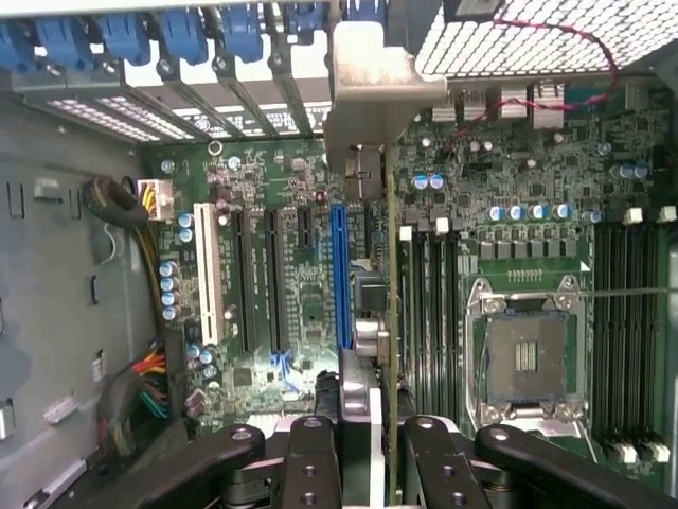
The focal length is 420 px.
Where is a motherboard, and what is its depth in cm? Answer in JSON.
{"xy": [533, 232], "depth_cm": 25.9}
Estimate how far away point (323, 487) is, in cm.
7.7
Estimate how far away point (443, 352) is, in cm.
26.6
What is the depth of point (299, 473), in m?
0.081
